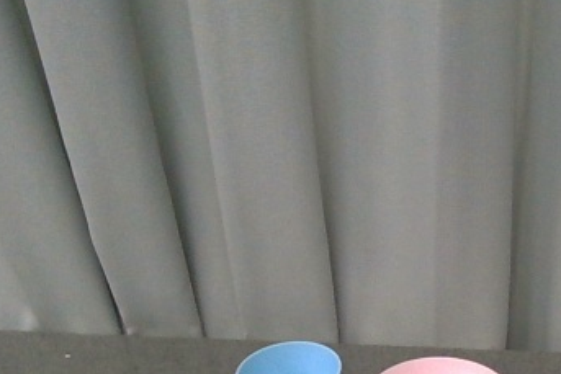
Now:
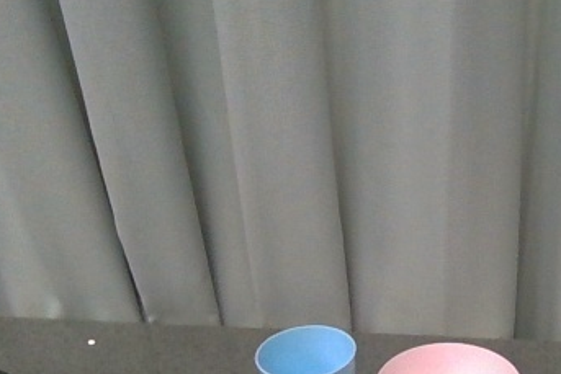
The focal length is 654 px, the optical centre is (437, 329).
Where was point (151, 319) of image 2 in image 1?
[130, 331]
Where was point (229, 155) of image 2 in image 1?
[209, 162]
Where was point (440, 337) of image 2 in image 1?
[431, 349]
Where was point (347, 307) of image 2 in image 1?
[333, 318]
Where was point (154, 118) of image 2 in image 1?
[129, 123]
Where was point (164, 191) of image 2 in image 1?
[140, 200]
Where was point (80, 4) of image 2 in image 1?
[47, 3]
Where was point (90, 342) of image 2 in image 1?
[66, 356]
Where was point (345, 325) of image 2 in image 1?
[332, 338]
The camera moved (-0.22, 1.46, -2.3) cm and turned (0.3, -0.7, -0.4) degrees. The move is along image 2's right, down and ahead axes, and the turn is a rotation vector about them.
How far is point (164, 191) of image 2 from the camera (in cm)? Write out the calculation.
Same point in image 1: (140, 200)
Lens distortion: small
Corrected for the turn = (140, 200) rotated by (-0.3, 0.7, 0.4) degrees = (151, 202)
Shift in x = 151 - 164 = -13 px
Pixels from centre = 151 - 437 = -286 px
Depth = (focal length * move right - pixels from centre * move ahead) / shift = (654 * (-0.22) - (-286) * (-2.3)) / (-13) = (-143.88 - 657.8) / (-13) = -801.68 / (-13) = 61.7 cm
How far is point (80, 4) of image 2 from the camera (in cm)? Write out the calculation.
Same point in image 1: (47, 3)
Lens distortion: too large to triangulate
Depth ~ 51.6 cm
